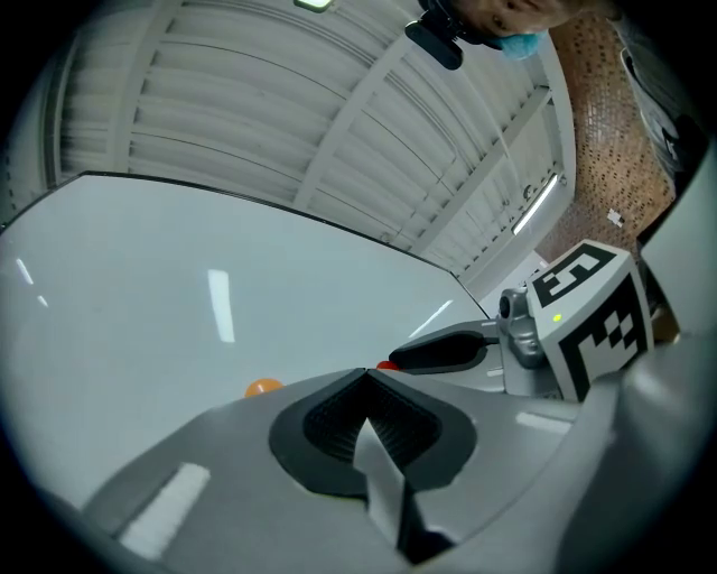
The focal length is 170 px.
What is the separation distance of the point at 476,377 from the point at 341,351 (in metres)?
0.121

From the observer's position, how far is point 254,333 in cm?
13.0

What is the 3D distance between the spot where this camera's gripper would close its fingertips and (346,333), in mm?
80

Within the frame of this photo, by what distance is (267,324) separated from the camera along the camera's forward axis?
0.143m

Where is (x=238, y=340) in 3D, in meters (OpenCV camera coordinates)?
(-0.103, 0.045, 0.118)

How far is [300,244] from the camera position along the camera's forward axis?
26.7cm

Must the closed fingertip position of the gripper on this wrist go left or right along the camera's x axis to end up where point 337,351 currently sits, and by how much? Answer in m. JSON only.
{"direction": "left", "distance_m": 0.034}

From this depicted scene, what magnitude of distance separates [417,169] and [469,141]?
2.303 ft

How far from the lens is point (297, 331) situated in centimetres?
15.5

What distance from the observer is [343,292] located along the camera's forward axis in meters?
0.235

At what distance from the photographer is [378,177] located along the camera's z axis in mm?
1392

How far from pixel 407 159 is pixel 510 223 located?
2391 mm

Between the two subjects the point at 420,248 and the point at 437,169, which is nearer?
the point at 437,169

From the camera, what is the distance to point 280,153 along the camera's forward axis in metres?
1.020

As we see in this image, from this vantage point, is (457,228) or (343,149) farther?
(457,228)

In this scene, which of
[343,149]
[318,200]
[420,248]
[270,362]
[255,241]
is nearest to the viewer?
[270,362]

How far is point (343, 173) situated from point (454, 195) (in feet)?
4.305

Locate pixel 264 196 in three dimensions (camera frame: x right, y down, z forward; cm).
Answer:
(-83.2, -75.4, 121.8)

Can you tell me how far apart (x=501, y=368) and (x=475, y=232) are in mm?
2875

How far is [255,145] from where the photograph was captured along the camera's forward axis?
91.4 centimetres

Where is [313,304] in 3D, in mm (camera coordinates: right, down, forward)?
(-58, 21, 191)

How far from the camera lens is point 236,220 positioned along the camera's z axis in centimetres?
22.7

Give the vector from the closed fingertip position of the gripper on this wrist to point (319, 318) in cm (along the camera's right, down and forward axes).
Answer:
(-5.6, -1.7, 7.0)

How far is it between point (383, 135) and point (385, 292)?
1.505m

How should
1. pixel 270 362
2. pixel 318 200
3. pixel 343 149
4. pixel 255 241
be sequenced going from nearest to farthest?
pixel 270 362
pixel 255 241
pixel 343 149
pixel 318 200

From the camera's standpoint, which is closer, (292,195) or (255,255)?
(255,255)

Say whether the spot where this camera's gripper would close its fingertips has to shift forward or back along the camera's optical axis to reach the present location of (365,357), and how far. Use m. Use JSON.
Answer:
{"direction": "forward", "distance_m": 0.064}
